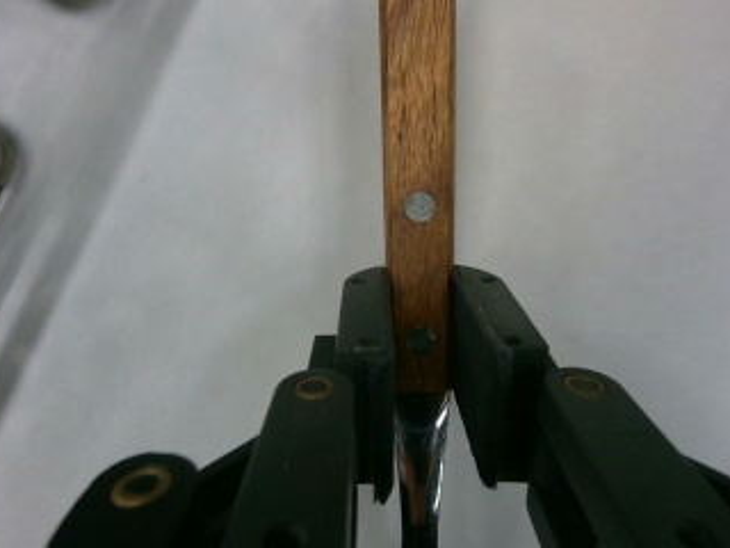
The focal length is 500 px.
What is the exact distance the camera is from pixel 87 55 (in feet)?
0.434

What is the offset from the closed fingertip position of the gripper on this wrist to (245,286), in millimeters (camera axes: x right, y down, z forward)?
(-43, -4, 13)

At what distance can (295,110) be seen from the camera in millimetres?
129

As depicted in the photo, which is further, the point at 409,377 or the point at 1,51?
the point at 1,51

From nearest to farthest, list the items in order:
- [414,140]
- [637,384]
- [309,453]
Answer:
1. [309,453]
2. [414,140]
3. [637,384]

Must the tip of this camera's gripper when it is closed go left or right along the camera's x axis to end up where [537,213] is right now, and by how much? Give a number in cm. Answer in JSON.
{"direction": "right", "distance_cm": 3.1}

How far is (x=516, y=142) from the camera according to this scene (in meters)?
0.127

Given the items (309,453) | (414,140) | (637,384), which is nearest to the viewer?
(309,453)

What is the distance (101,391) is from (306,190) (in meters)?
0.072

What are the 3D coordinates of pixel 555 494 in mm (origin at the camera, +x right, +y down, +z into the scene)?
(25, 29, 65)

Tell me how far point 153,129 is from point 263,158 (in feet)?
0.098

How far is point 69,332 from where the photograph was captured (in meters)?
0.126

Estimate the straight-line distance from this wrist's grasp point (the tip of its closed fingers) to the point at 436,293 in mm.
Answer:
27

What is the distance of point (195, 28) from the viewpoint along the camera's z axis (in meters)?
0.132

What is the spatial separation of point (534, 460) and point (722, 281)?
8.6 cm

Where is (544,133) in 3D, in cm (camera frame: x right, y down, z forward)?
(4.6, -3.6, 12.6)

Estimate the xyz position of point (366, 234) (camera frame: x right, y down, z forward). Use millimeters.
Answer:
(0, -10, 126)

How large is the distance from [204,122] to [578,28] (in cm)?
10.1

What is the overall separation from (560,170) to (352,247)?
0.057 m

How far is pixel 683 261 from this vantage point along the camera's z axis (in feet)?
0.401

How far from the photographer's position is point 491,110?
12.7 centimetres

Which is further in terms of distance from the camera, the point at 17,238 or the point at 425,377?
the point at 17,238

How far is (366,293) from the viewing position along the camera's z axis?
0.281 ft

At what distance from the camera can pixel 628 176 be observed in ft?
0.409

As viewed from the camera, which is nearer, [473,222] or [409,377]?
[409,377]

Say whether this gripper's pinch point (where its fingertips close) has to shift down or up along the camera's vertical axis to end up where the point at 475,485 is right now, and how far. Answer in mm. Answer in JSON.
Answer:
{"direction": "down", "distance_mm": 43}

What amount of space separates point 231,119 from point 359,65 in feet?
0.119
